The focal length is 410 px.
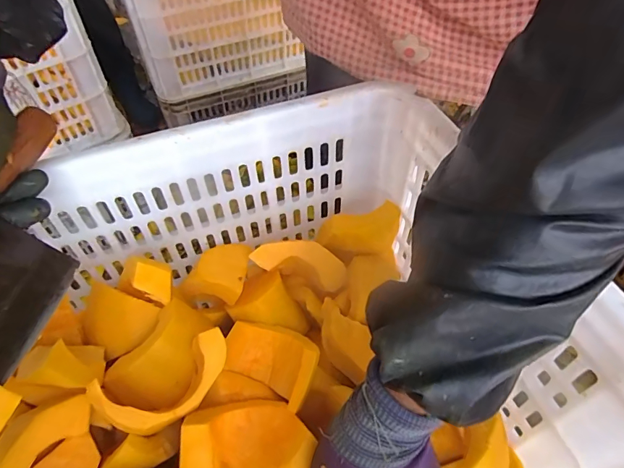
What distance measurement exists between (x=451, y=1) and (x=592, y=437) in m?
0.388

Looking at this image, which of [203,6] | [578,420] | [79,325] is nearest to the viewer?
[578,420]

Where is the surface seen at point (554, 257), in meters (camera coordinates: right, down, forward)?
(0.110, 0.011, 0.191)

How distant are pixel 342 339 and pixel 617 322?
8.42 inches

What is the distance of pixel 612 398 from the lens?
0.784ft

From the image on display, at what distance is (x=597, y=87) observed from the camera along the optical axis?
0.482 ft

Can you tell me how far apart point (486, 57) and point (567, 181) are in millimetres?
324

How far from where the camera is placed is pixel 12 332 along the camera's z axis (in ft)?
0.842

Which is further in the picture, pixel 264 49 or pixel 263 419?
pixel 264 49

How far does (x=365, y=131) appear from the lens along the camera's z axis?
404 mm

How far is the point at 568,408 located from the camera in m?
0.273

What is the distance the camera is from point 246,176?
39.3 cm

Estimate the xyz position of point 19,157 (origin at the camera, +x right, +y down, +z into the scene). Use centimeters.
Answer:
(-21.5, -5.6, 29.6)

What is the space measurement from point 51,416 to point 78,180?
0.186 metres

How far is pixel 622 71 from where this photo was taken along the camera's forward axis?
140 mm

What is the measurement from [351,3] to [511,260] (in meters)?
0.357

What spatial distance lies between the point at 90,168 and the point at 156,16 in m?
0.596

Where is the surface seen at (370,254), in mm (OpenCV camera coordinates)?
(61, 23, 443)

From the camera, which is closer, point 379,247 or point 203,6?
point 379,247

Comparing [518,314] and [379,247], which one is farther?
[379,247]

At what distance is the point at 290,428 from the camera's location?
1.052ft

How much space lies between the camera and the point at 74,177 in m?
0.331

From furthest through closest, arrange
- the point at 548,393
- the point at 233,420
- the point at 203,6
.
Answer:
1. the point at 203,6
2. the point at 233,420
3. the point at 548,393
